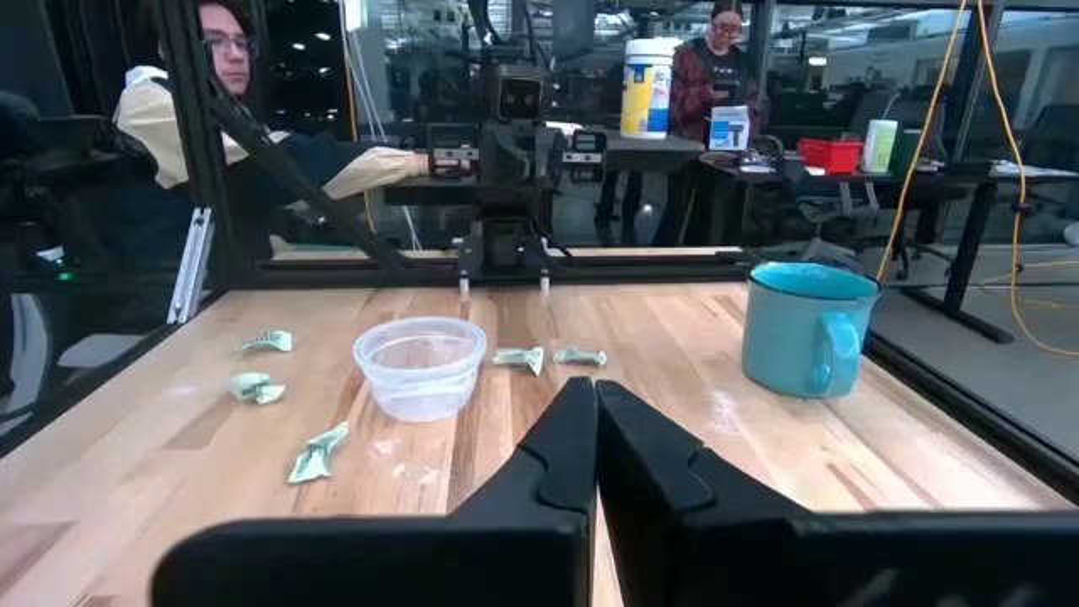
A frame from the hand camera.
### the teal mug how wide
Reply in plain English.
The teal mug: about 9.2 centimetres.

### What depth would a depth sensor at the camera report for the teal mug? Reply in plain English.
Somewhere near 44.0 centimetres.

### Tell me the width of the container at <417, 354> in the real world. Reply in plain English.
Close to 9.0 centimetres.

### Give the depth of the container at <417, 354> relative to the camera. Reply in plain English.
Depth: 50.1 centimetres.

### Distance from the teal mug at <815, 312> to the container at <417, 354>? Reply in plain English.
Close to 34.2 centimetres.

